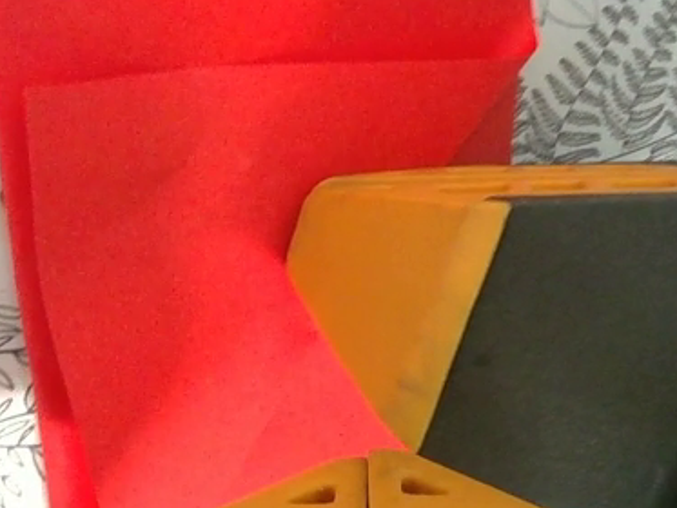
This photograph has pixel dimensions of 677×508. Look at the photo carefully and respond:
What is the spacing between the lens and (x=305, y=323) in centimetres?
12.6

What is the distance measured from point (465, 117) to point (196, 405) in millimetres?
69

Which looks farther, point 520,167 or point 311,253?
point 520,167

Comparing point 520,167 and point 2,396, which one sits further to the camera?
point 520,167

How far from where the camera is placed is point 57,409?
0.106m

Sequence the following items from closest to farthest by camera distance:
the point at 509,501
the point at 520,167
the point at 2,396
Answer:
the point at 509,501
the point at 2,396
the point at 520,167

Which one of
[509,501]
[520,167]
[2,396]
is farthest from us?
[520,167]

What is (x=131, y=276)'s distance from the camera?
4.10 inches

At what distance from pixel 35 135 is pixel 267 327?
4.9 centimetres

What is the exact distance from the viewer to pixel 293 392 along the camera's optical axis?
12.9 centimetres

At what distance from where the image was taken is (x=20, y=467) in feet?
0.348

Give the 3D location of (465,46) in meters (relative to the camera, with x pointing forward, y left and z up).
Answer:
(0.128, -0.023, 0.038)

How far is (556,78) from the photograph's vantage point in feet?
0.481

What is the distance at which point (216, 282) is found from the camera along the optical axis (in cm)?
11.2

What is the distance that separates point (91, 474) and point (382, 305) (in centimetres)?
5.4

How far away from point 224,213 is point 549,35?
7.8cm

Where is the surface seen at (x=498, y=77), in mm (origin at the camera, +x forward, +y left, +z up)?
(133, -30, 34)

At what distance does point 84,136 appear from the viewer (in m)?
0.094

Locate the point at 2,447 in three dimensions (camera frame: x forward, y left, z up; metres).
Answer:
(0.104, 0.048, -0.027)

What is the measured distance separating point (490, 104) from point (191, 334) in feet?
0.229

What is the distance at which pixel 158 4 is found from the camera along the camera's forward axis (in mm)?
96

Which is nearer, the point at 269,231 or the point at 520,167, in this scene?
the point at 269,231
